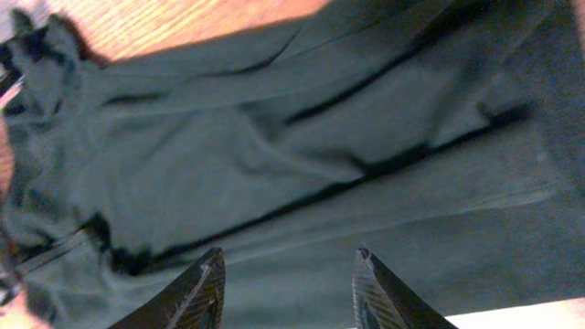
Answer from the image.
how far left or right do the fingers have to go to be in line with the black garment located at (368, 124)
Options: left by 5.6 centimeters | right by 5.6 centimeters
Answer:
right by 5.6 centimeters
Determine the axial distance between the fingertips and the black garment.
Options: 6.3 centimeters | 13.4 centimeters
Answer:
13.4 centimeters
